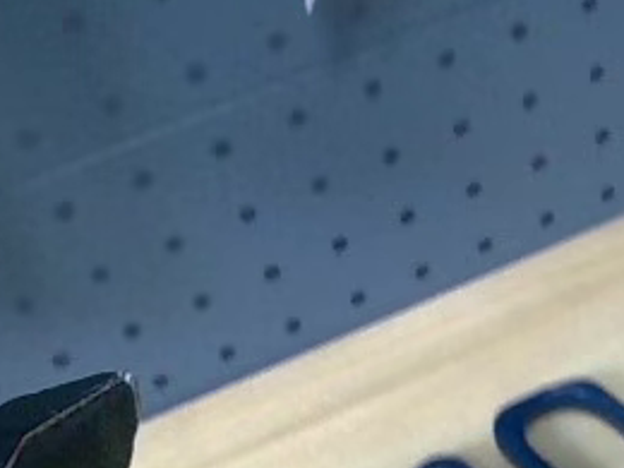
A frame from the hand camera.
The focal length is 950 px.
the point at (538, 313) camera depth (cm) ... 30.8
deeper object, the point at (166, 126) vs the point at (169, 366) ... point at (169, 366)
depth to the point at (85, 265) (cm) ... 29.6
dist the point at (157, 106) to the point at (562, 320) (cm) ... 14.4
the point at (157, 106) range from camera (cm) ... 27.5
